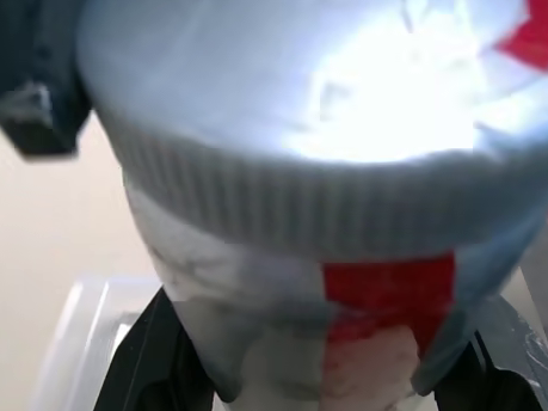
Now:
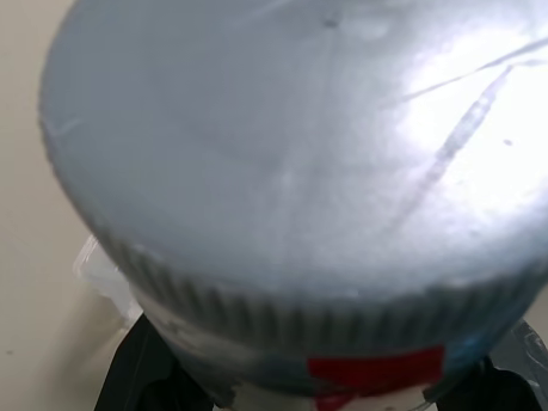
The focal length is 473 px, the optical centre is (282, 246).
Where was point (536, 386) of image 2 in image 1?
on the gripper
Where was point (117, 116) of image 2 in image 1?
out of view
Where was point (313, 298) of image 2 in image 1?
moved
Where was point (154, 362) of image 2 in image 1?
on the gripper
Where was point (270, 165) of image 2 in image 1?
out of view
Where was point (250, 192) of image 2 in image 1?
out of view
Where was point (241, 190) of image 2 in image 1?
out of view
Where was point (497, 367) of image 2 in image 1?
on the gripper
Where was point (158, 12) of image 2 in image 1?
out of view
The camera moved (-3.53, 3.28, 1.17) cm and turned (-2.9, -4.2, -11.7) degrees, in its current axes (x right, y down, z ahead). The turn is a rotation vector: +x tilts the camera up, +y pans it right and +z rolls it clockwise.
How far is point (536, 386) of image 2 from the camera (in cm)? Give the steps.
Same point in image 1: it moves with the camera, so can't triangulate
Depth ≈ 7.6 cm
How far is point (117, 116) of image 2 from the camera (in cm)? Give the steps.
Same point in image 1: out of view, so can't triangulate
Depth ≈ 4.8 cm
